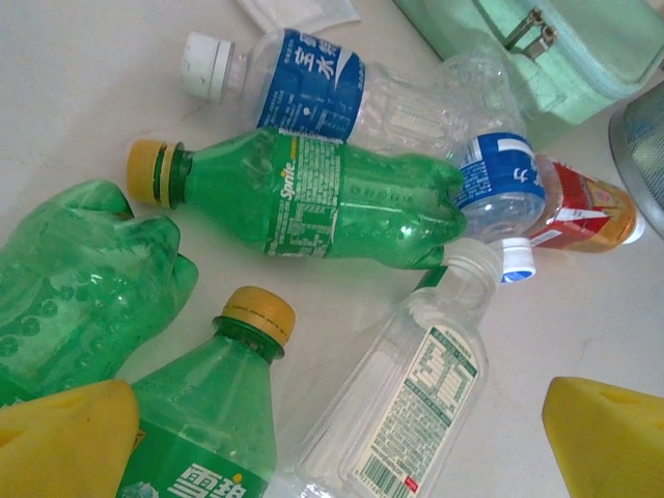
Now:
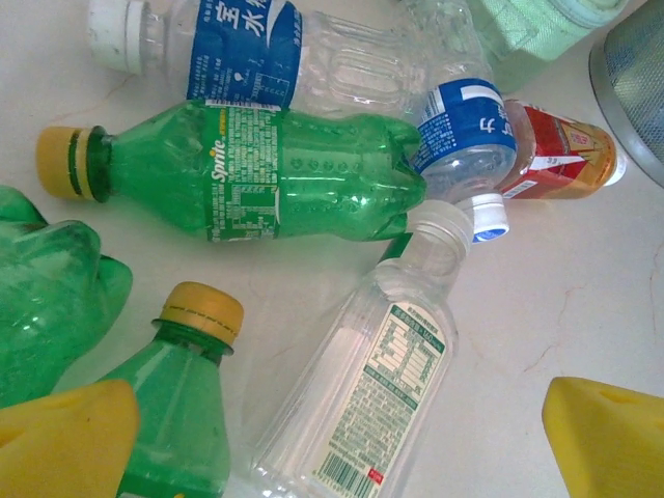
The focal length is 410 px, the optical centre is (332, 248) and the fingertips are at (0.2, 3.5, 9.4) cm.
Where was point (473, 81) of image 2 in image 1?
[508, 135]
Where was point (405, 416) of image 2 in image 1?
[439, 431]
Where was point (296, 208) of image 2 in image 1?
[349, 230]
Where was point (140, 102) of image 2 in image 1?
[212, 125]
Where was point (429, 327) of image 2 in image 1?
[463, 351]
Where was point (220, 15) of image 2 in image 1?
[298, 58]
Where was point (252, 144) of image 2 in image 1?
[318, 170]
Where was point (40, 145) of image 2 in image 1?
[132, 154]
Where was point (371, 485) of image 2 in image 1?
[407, 492]
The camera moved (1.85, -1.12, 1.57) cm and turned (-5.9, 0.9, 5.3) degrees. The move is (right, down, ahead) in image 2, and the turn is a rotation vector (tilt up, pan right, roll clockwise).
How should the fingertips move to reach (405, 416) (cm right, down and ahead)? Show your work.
In image 1: (439, 431)
Lens distortion: small
Without the rotation = (439, 431) rotated by (5.9, -0.9, -5.3) degrees = (442, 372)
Shift in y = 372 - 416 = -44 px
Pixels from centre = 372 - 248 = 124 px
Depth = (focal length · move down - pixels from centre · move ahead) / shift = (410 · (-1.12) - 124 · 1.57) / (-44) = (-459.2 - 194.68) / (-44) = -653.88 / (-44) = 14.9 cm
Right of the camera = (x - centre x) · depth / focal length = (405 - 332) · 14.9 / 410 = 2.7 cm
Down from the camera = (y - centre y) · depth / focal length = (416 - 248) · 14.9 / 410 = 6.1 cm
Offset = (right, down, depth) - fingertips = (2.7, 6.1, 14.9) - (0.2, 3.5, 9.4) = (2.5, 2.6, 5.5) cm
If I closed now, would that point be between the fingertips? no
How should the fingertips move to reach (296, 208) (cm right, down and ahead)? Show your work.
In image 1: (349, 230)
Lens distortion: small
Without the rotation = (349, 230) rotated by (5.9, -0.9, -5.3) degrees = (339, 186)
Shift in x = 339 - 296 = 43 px
Pixels from centre = 339 - 332 = 7 px
Depth = (focal length · move right - pixels from centre · move ahead) / shift = (410 · 1.85 - 7 · 1.57) / 43 = (758.5 - 10.99) / 43 = 747.51 / 43 = 17.4 cm
Right of the camera = (x - centre x) · depth / focal length = (296 - 332) · 17.4 / 410 = -1.5 cm
Down from the camera = (y - centre y) · depth / focal length = (208 - 248) · 17.4 / 410 = -1.7 cm
Offset = (right, down, depth) - fingertips = (-1.5, -1.7, 17.4) - (0.2, 3.5, 9.4) = (-1.7, -5.2, 8.0) cm
If I closed now, would that point be between the fingertips? no
